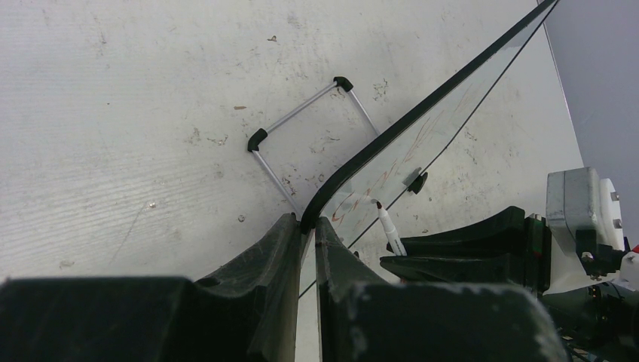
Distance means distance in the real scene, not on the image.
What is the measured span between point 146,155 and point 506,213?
0.296m

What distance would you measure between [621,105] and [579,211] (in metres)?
0.714

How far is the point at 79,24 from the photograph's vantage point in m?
0.266

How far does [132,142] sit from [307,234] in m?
0.211

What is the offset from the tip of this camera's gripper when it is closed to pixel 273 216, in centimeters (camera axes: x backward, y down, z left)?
(-17.7, 1.4, 3.9)

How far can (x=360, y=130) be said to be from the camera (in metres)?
0.398

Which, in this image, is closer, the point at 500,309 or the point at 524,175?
the point at 500,309

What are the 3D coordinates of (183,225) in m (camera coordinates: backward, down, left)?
(-0.283, 0.035, 0.117)

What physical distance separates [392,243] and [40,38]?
1.096 ft

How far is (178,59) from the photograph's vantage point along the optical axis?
0.990ft

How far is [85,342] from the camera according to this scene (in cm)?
3.0

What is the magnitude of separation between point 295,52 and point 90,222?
0.263m

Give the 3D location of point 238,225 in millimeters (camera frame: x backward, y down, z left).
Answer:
(-307, 38, 75)

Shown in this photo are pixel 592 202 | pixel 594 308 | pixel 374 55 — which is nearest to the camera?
pixel 592 202

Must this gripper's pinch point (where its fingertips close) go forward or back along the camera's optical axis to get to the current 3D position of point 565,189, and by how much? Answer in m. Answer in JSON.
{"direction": "forward", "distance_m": 0.041}

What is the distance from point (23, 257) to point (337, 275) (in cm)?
26.1

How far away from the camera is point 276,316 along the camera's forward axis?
0.264 feet

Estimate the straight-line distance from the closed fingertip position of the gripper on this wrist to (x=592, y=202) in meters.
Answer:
0.158

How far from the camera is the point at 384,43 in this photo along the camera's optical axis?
442 millimetres

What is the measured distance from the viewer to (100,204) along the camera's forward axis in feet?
0.837

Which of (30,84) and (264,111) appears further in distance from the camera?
(264,111)

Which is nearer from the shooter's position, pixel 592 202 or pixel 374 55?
pixel 592 202

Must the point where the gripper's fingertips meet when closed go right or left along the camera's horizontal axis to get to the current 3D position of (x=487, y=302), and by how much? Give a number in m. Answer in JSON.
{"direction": "right", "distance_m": 0.022}

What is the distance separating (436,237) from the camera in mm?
288

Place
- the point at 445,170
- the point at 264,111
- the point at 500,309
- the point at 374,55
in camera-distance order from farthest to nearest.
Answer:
the point at 445,170 > the point at 374,55 > the point at 264,111 > the point at 500,309

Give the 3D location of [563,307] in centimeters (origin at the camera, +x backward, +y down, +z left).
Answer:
(-23.2, 8.8, -17.7)

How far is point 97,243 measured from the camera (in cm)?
25.1
